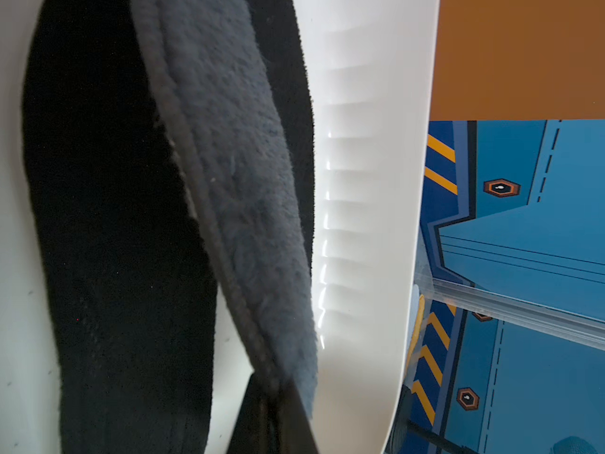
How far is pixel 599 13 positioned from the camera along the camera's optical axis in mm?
263

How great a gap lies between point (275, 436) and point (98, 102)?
10.4 cm

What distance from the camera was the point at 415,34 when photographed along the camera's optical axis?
0.194 metres

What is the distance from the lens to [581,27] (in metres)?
0.275

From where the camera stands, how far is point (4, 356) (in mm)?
92

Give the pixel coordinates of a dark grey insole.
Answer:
[222, 152]

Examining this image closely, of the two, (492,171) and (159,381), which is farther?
(492,171)

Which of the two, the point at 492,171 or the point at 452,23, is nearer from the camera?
the point at 452,23

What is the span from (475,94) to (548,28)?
0.085 metres

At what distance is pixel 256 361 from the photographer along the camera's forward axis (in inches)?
3.32

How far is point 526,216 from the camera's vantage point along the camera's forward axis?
52.3 cm

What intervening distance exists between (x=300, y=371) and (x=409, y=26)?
0.195m

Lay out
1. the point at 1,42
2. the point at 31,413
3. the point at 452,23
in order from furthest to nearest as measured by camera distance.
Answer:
the point at 452,23 → the point at 31,413 → the point at 1,42

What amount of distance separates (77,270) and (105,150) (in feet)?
0.126

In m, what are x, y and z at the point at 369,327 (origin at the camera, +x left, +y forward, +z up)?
(-0.052, 0.262, -0.074)

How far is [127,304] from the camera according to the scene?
0.115 m

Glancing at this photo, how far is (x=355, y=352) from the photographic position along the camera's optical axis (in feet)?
0.890

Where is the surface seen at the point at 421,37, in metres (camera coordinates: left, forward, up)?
(-0.071, 0.194, 0.108)
